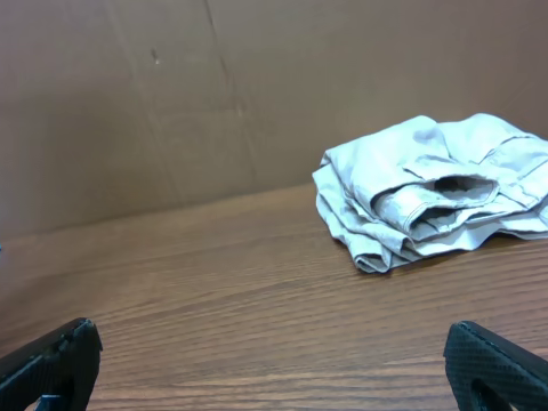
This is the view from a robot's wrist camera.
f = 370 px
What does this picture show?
A crumpled, loosely folded piece of pale fabric rests on a wood-grain surface in front of a plain brown backdrop, with two dark gripper fingers at the bottom edges.

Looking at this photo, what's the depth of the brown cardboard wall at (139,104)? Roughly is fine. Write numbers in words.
sixty centimetres

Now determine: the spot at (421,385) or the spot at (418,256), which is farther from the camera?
the spot at (418,256)

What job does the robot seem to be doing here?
Probably handling or folding cloth.

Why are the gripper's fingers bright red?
They aren't red; the gripper's fingers are black.

